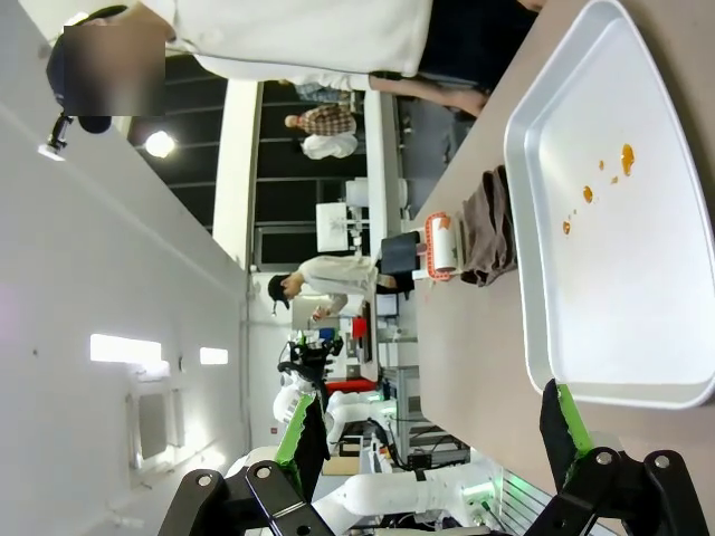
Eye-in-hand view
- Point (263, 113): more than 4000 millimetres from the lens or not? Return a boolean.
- True
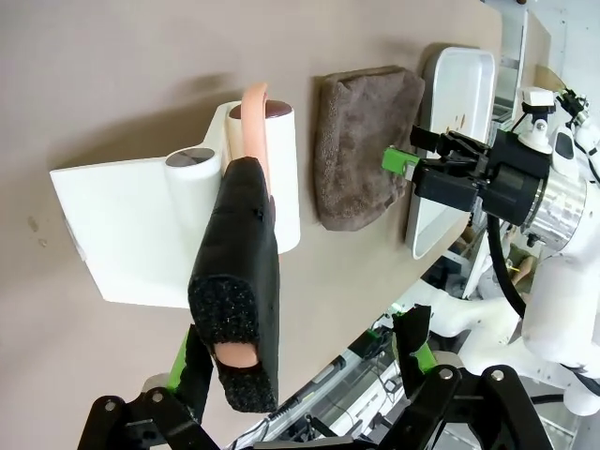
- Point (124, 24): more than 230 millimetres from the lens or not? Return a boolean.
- False
